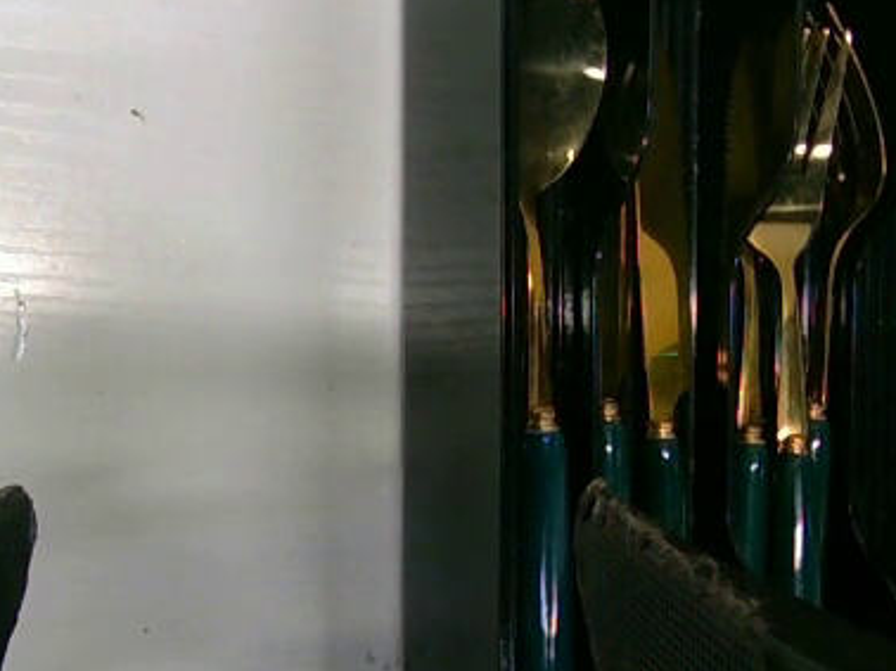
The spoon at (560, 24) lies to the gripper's right.
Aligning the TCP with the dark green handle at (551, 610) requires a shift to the right.
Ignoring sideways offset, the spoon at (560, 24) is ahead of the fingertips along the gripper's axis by 10.7 cm.
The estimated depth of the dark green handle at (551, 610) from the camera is 22.1 cm.
